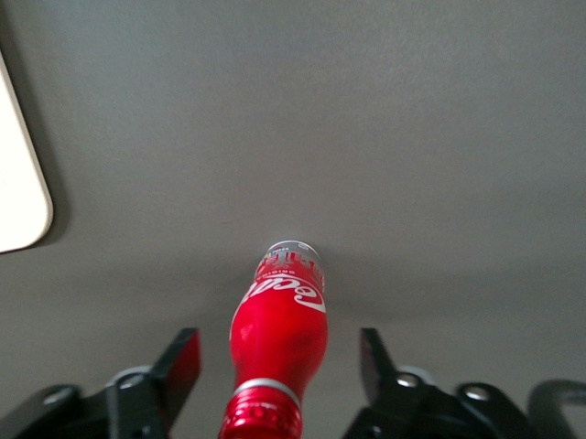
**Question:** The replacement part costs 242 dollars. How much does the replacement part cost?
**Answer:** The replacement part costs 242 dollars.

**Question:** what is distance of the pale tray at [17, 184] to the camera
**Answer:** 27.8 centimetres

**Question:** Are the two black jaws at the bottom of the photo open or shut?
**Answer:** The jaws are open.

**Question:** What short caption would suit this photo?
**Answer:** Red bottle between gripper jaws

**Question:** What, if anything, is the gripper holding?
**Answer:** It doesn't appear to be holding anything, as there are gaps between its fingers and the red bottle.

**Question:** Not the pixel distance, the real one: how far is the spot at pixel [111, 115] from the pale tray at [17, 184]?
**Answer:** 9.3 centimetres

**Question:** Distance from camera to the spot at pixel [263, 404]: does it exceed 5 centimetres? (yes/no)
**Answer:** yes

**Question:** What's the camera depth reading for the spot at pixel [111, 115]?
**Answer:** 27.4 centimetres

